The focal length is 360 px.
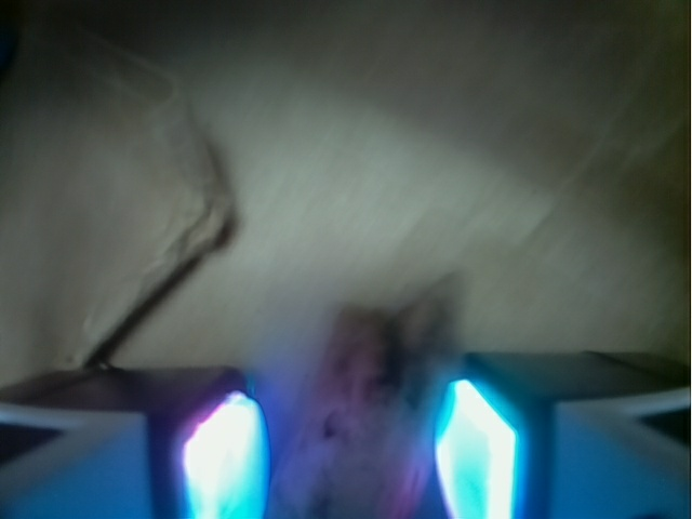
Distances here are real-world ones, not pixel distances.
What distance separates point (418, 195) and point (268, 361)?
39 millimetres

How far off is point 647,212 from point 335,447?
0.220 feet

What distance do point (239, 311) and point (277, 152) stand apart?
0.03m

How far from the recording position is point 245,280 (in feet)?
0.21

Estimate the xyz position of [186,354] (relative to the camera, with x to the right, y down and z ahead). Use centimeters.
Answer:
(-2.5, 1.6, 6.3)

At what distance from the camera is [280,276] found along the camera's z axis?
63 millimetres

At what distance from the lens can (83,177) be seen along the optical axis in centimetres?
6.5

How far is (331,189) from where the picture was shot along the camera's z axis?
63 millimetres

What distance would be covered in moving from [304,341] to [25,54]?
8.4 centimetres

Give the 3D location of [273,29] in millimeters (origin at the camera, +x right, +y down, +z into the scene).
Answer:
(-10, -42, 62)

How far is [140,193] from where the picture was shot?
6.4 centimetres

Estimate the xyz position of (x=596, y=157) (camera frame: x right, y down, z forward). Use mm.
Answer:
(44, -18, 55)

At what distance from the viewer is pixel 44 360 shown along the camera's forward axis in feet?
0.21

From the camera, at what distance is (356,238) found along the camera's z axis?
0.206 ft

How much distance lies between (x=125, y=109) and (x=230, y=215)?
29mm

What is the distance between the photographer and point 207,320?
2.48 inches

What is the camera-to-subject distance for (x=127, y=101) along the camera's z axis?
0.07m

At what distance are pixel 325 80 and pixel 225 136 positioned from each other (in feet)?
0.07
